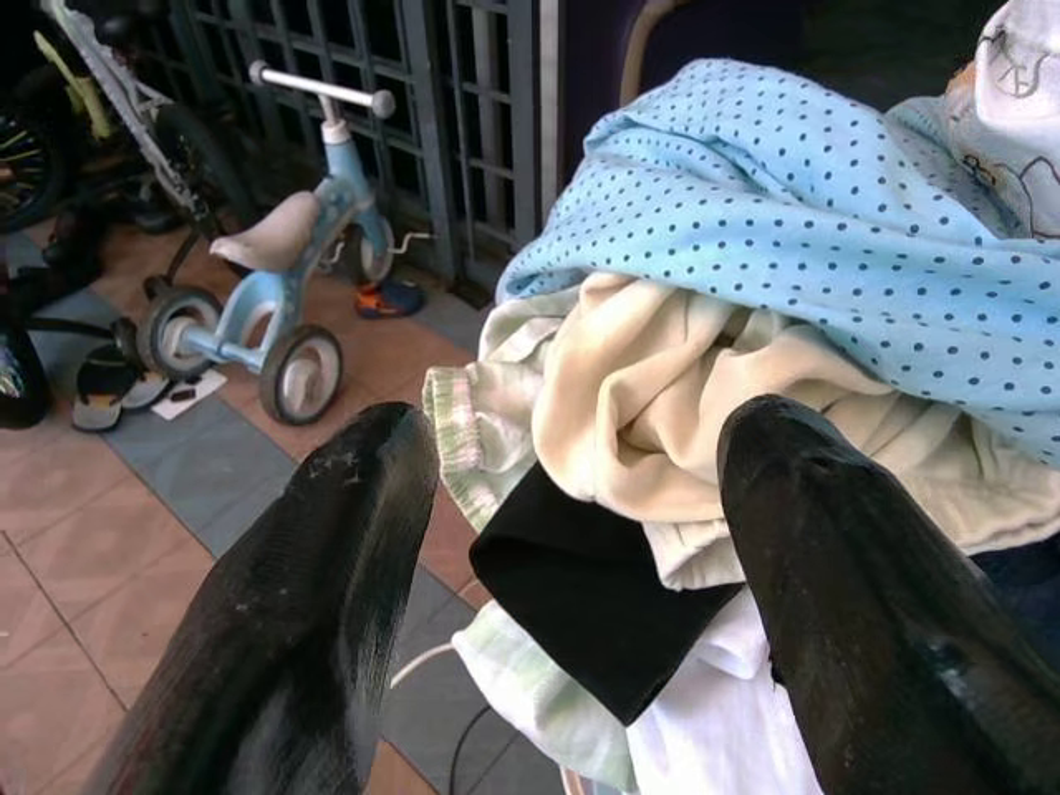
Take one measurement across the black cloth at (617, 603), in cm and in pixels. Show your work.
Actual span ≈ 8.1 cm
Opposite edges: (496, 510), (685, 656)
Span in the image = √((685 - 496)² + (656 - 510)²) = 239 px
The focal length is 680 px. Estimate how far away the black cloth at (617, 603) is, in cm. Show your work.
Depth = focal length × actual span / span in the image = 680 × 8.1 / 239 = 23.0 cm
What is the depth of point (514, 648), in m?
0.26
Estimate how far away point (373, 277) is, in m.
1.37
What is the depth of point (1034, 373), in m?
0.17
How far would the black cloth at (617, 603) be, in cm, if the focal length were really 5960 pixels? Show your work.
Depth = focal length × actual span / span in the image = 5960 × 8.1 / 239 = 202.0 cm
